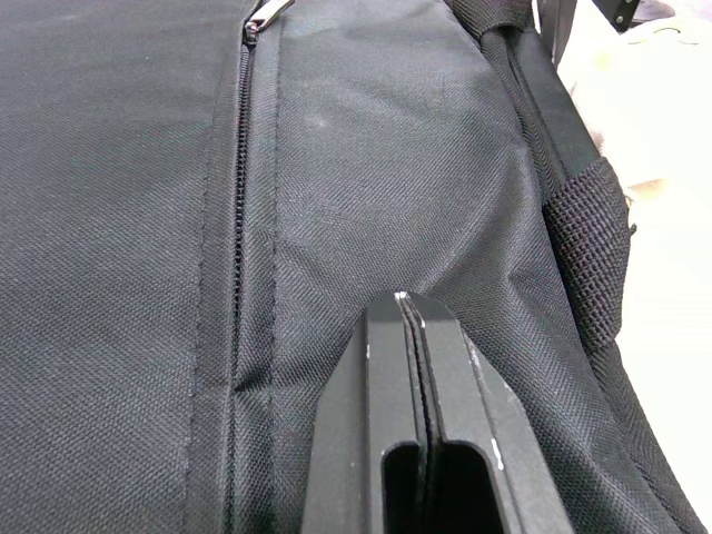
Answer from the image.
Operator: Can you tell how far pixel 504,109 is from the camera? No need to be exact. Reply in plain English.
Robot: Close to 14 cm.
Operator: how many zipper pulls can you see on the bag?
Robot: Just one
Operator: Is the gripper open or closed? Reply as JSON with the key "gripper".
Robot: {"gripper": "closed"}
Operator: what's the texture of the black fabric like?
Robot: It has a fine woven texture.
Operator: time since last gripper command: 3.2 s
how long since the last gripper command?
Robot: 3.2 s
Operator: How far does the camera sit from the spot at 586,239? No need to be exact. Reply in plain English.
Robot: Looks like 10 cm.
Operator: Distance from camera to pixel 68,278: does it exceed 21 cm?
Robot: No
